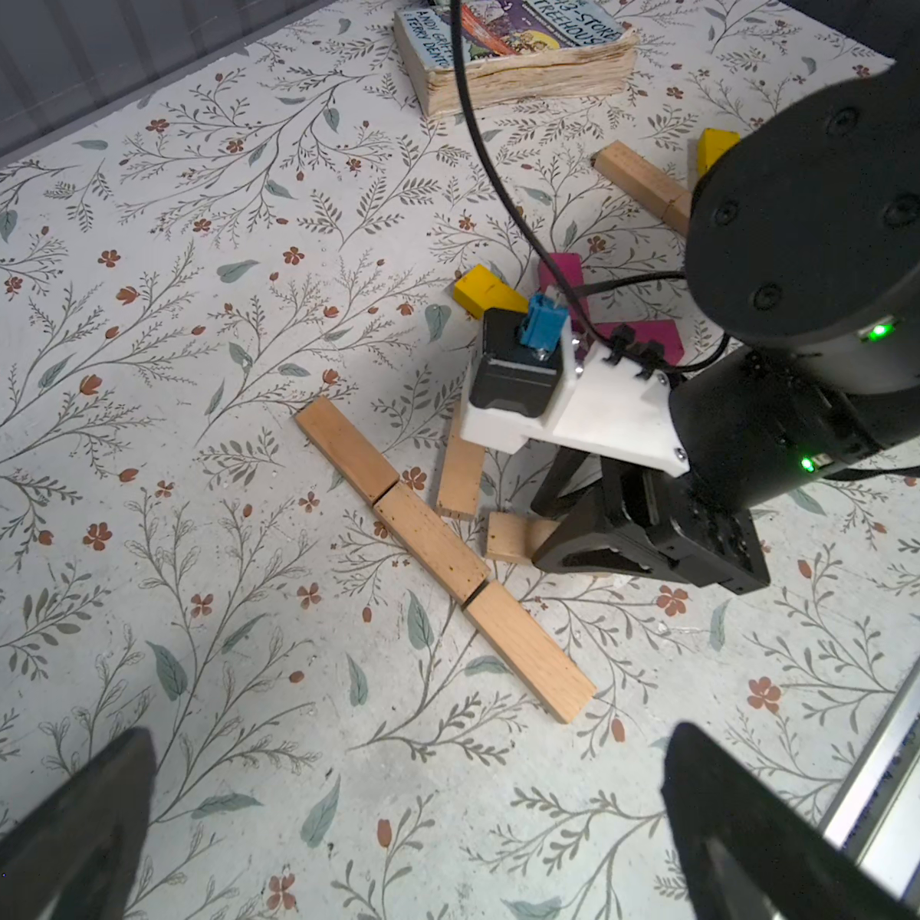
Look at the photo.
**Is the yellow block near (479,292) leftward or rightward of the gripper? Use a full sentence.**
Compared with the jaws, the yellow block near (479,292) is off to the right.

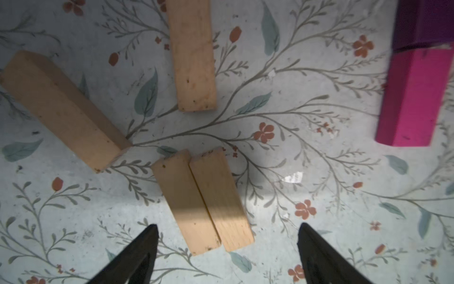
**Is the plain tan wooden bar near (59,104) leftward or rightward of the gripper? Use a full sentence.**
Compared with the jaws, the plain tan wooden bar near (59,104) is off to the left.

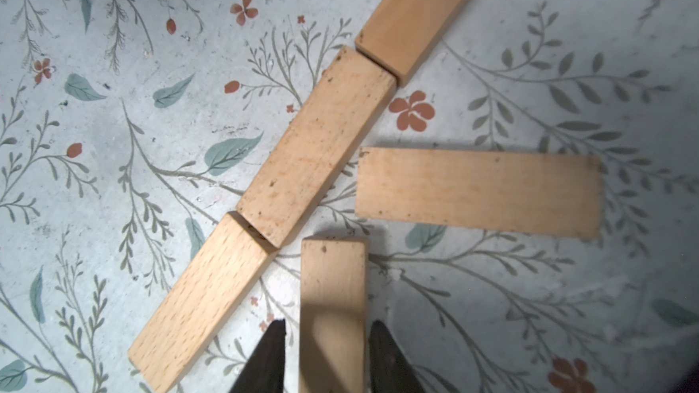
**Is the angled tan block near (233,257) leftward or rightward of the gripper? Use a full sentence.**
Compared with the jaws, the angled tan block near (233,257) is off to the left.

